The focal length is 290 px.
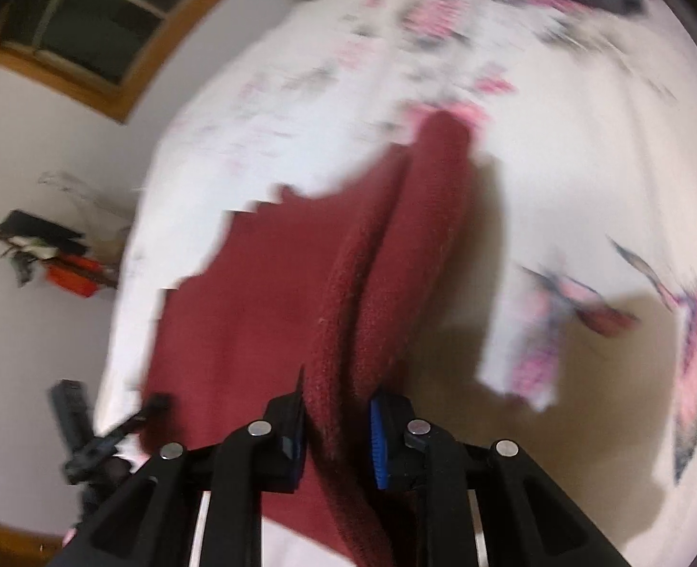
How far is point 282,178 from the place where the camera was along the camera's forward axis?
364 mm

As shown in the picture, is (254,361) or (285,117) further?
(285,117)

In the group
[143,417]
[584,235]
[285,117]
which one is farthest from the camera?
[285,117]

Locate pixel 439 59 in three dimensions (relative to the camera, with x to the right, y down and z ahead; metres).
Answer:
(0.103, -0.251, 0.245)

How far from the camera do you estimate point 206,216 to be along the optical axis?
0.494 meters

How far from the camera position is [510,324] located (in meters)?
0.148

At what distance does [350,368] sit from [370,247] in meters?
0.057

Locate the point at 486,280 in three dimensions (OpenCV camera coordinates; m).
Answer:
(0.083, -0.002, 0.163)

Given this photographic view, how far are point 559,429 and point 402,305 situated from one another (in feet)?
0.361

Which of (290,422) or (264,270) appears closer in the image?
(290,422)

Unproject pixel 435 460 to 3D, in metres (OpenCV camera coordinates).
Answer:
(0.022, 0.044, 0.062)

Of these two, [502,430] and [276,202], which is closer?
[502,430]

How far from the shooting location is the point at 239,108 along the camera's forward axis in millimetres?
615

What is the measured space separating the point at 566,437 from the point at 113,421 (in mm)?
838

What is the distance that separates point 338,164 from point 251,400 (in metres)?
0.251

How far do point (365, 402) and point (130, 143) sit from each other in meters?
2.449

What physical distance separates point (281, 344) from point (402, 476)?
19.4 cm

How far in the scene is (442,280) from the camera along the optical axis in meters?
0.179

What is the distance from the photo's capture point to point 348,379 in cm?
10.7

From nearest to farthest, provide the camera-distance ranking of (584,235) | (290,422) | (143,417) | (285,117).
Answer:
(290,422) < (584,235) < (143,417) < (285,117)

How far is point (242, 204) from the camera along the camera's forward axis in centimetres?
41.5

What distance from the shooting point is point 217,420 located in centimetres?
25.1

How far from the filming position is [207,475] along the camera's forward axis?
0.195ft
